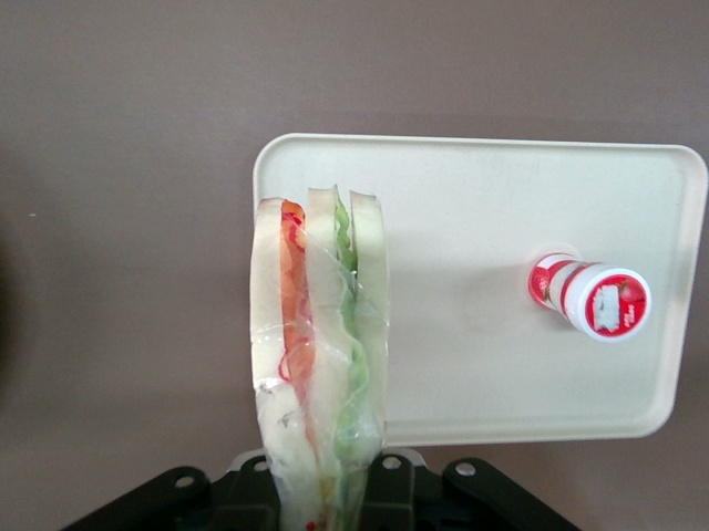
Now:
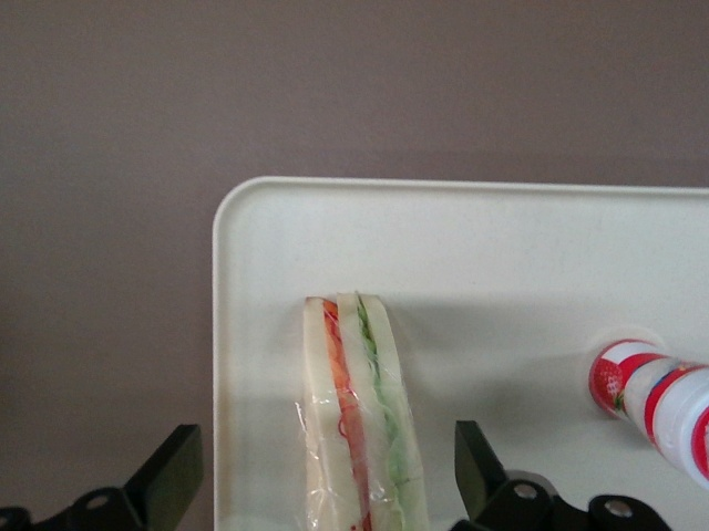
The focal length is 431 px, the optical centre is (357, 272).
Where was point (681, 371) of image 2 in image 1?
[584, 266]
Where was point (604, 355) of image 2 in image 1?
[538, 264]
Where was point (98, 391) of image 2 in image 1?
[163, 301]
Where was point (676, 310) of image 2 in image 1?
[588, 231]
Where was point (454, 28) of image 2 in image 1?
[433, 17]
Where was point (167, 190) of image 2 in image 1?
[213, 144]
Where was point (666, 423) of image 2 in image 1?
[571, 299]
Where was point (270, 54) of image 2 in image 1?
[292, 35]
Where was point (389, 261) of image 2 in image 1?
[385, 198]
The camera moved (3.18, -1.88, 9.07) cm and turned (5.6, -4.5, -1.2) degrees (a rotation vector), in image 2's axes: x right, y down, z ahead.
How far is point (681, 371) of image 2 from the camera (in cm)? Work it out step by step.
Same point in image 1: (584, 266)
Lens distortion: small
Corrected for the turn = (584, 266) rotated by (-5.6, 4.5, 1.2) degrees = (630, 314)
Parallax in y = 314 − 371 = -57 px
Pixels from centre = 314 − 272 = 42 px
Depth = (focal length × move down − pixels from centre × move ahead) ÷ parallax = (431 × (-1.88) − 42 × 9.07) ÷ (-57) = (-810.28 − 380.94) ÷ (-57) = -1191.22 ÷ (-57) = 20.9 cm
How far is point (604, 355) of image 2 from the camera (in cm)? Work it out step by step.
Same point in image 1: (538, 264)
Lens distortion: small
Corrected for the turn = (538, 264) rotated by (-5.6, 4.5, 1.2) degrees = (580, 311)
Parallax in y = 311 − 355 = -44 px
Pixels from centre = 311 − 272 = 39 px
Depth = (focal length × move down − pixels from centre × move ahead) ÷ parallax = (431 × (-1.88) − 39 × 9.07) ÷ (-44) = (-810.28 − 353.73) ÷ (-44) = -1164.01 ÷ (-44) = 26.5 cm
